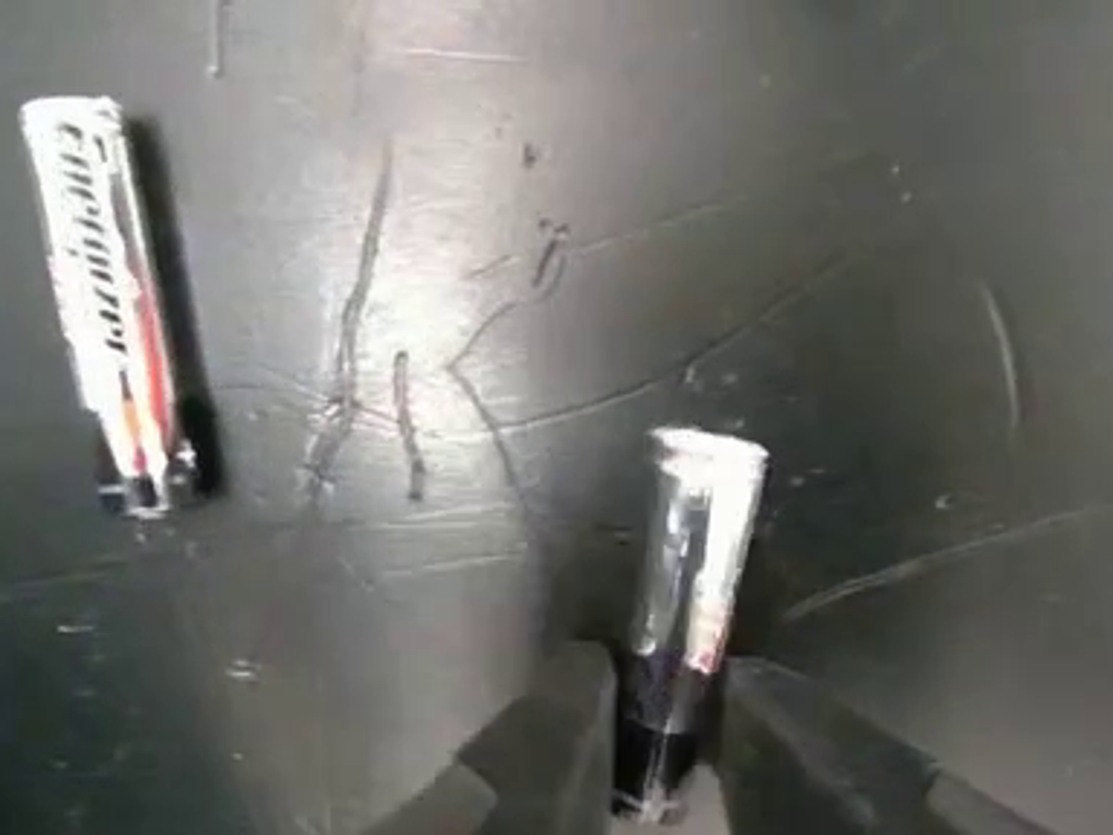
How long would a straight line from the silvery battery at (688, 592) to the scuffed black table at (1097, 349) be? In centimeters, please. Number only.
4.5
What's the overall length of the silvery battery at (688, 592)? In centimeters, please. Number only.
4.1
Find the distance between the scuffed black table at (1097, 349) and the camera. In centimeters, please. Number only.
8.8
